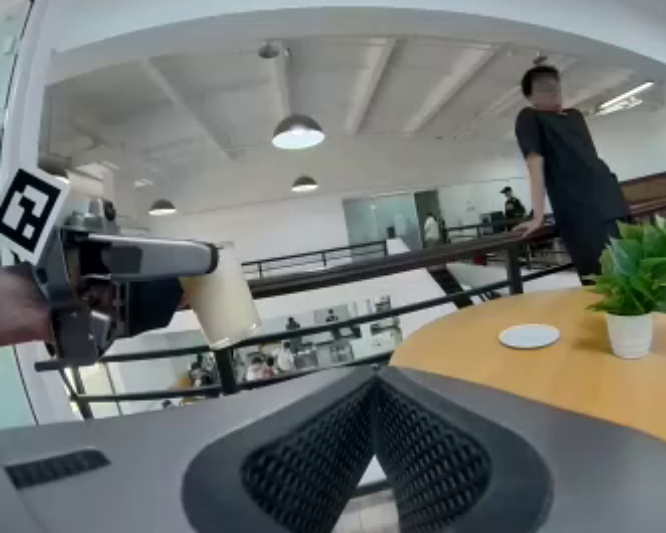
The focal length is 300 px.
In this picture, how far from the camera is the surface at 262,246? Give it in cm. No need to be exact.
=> Approximately 661 cm.
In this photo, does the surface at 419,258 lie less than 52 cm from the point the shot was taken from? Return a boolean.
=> False
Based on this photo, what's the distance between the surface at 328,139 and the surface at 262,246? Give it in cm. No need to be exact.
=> I'd say 277 cm.
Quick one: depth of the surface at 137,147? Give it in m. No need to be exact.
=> 5.36 m.
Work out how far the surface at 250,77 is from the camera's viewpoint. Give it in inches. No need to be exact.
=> I'd estimate 155 in.
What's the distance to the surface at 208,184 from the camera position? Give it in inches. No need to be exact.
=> 253 in from the camera.
